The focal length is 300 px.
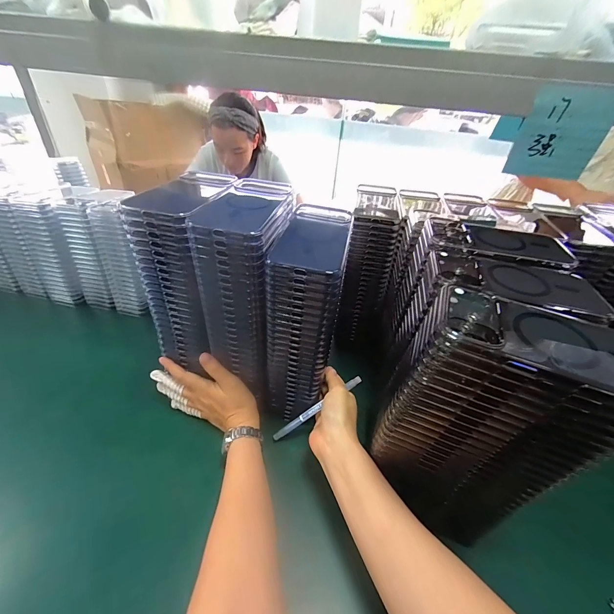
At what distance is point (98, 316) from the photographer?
2.330 ft

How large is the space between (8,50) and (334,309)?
128.6cm

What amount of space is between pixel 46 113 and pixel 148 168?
1.380ft

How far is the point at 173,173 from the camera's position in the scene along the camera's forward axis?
1503 millimetres

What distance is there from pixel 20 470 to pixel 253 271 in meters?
0.728

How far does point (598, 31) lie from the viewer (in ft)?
0.831

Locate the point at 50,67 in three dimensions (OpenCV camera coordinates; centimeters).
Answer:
(-80.2, -75.0, 92.6)

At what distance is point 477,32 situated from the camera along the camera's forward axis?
0.284 metres

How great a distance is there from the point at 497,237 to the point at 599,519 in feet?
1.423

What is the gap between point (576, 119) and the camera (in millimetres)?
275

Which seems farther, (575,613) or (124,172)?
(124,172)

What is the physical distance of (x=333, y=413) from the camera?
0.359 metres

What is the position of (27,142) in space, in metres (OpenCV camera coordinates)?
(-0.945, -0.554, 1.000)

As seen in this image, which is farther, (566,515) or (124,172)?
(124,172)

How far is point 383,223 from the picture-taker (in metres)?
0.466

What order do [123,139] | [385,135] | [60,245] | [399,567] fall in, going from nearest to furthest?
[399,567]
[60,245]
[123,139]
[385,135]

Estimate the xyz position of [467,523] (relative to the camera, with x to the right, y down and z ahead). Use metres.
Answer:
(0.179, 0.241, 0.330)

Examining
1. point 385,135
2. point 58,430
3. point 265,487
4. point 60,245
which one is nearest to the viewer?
point 265,487

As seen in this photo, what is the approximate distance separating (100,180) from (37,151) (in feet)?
0.833

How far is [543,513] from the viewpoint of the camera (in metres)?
0.474

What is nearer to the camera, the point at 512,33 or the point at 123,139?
the point at 512,33

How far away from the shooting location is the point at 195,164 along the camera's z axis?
120.0 cm

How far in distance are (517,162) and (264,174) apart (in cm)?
99.7
